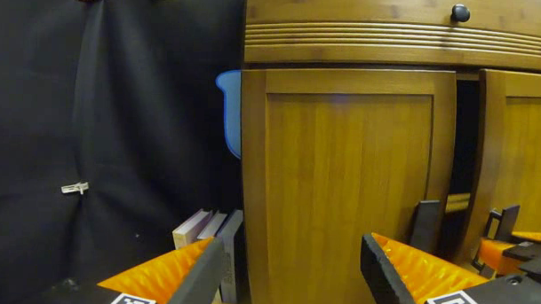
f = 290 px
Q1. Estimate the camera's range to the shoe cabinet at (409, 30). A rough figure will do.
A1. 12 in.

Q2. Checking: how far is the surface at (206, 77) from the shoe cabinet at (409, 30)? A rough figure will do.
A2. 24 in.

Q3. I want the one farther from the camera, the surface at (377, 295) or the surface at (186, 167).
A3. The surface at (186, 167).

